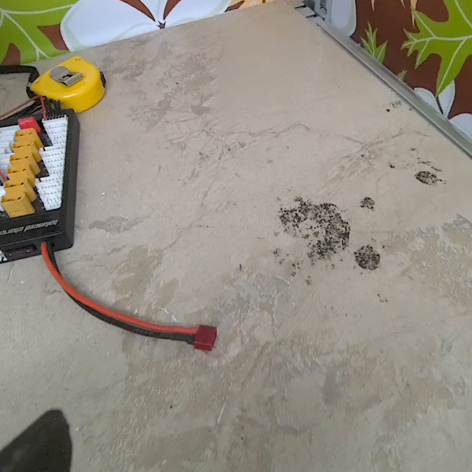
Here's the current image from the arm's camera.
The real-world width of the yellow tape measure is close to 55 mm.
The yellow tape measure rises 26 mm from the floor.
